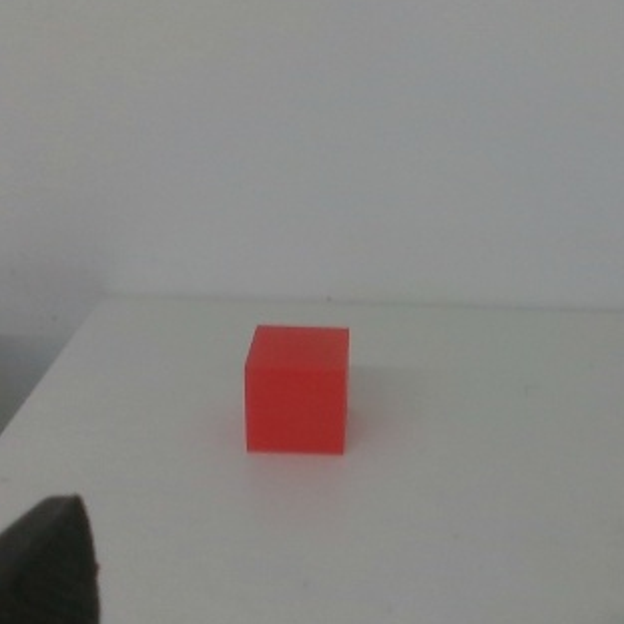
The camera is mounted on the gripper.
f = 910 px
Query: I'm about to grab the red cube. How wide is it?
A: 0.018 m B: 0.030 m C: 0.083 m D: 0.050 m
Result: D
